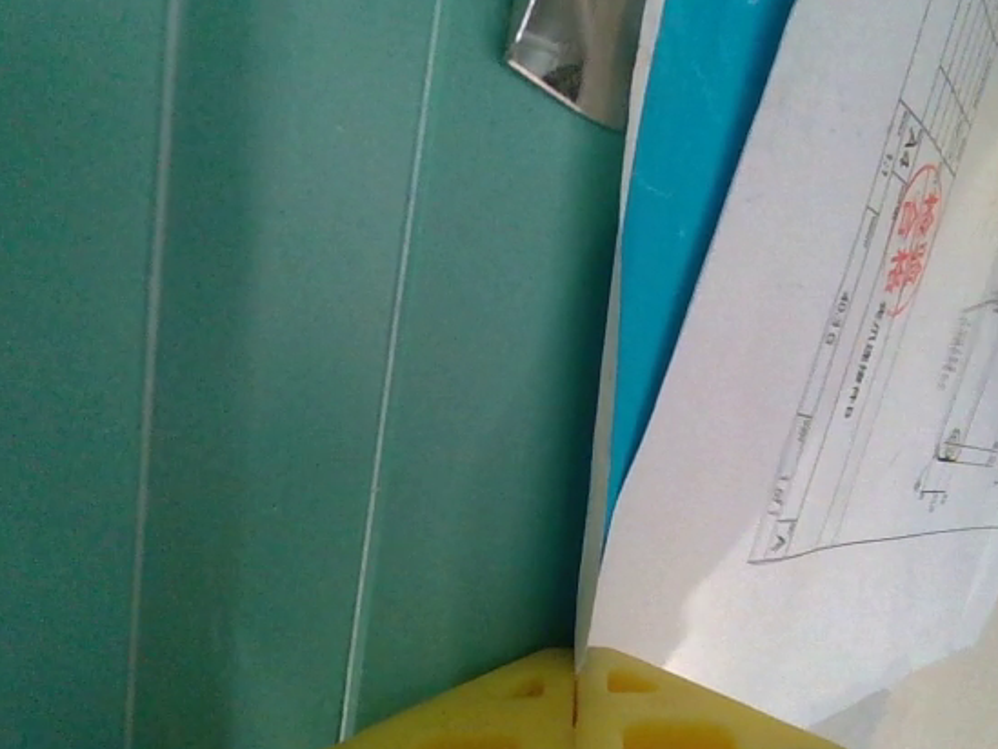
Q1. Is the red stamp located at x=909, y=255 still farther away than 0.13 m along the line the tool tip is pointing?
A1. nope

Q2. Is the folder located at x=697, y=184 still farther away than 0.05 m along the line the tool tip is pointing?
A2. nope

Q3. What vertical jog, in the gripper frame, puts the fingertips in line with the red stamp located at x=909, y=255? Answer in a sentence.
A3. The gripper's vertical error to the red stamp located at x=909, y=255, expressed in its own frame, is 0.042 m up.

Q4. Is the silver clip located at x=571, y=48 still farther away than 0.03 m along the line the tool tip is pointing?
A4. nope

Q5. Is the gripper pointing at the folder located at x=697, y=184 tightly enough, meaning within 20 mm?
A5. nope

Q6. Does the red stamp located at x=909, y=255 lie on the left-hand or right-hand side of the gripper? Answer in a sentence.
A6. The lateral correction needed for the red stamp located at x=909, y=255 is to the right.

